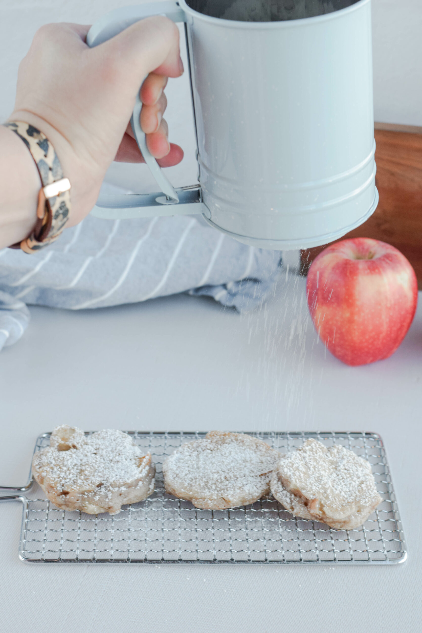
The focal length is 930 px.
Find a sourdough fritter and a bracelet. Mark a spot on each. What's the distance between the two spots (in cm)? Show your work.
Sourdough fritter: at (93, 470), depth ≈ 57.7 cm
Bracelet: at (47, 192), depth ≈ 45.9 cm
Offset across the image ≈ 15.8 cm
Depth offset = 57.7 − 45.9 = 11.8 cm
Total distance = √(offset across the image² + depth offset²) = √(15.8² + 11.8²) = 19.7 cm
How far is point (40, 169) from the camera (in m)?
0.45
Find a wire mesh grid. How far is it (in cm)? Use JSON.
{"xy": [212, 529], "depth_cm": 55.9}
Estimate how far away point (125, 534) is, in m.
0.56
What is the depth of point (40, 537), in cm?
56.5
